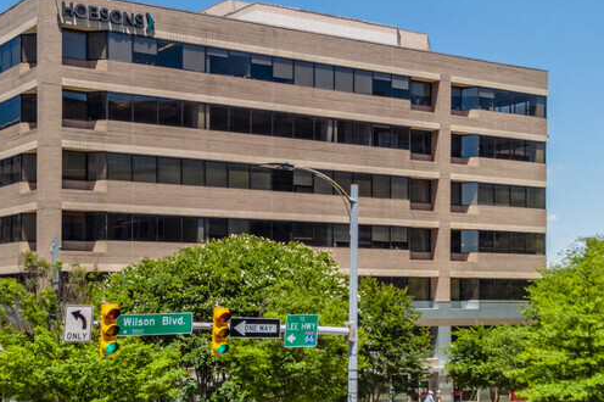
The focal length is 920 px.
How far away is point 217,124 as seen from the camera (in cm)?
5325

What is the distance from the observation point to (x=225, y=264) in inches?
1588

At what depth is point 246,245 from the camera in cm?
4193

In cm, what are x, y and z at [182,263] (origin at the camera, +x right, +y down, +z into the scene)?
(-532, 279, 4048)

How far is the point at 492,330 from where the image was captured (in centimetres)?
5611

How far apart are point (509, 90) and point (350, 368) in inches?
1944

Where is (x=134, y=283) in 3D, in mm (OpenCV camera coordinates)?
(-7305, 3594, 39633)

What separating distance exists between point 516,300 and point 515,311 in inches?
40.0

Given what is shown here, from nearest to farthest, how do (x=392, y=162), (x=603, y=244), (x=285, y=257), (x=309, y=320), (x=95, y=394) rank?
(x=309, y=320) < (x=95, y=394) < (x=285, y=257) < (x=603, y=244) < (x=392, y=162)

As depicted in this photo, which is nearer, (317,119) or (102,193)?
(102,193)

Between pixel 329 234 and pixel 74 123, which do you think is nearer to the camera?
pixel 74 123

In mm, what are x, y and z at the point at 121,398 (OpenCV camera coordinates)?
(-6126, 6720, 30752)

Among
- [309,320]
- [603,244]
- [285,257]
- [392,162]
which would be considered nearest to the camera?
[309,320]

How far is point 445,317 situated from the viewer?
66.1 meters

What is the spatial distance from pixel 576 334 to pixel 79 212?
2699cm

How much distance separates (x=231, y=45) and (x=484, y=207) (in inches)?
955

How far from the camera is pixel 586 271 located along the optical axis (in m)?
40.6

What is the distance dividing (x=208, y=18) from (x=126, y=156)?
9909 mm

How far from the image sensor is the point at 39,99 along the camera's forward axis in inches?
1864

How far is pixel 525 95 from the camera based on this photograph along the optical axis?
232 ft

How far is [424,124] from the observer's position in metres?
64.5

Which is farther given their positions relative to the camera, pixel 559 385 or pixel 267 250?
pixel 267 250

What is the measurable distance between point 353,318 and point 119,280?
18.9 meters
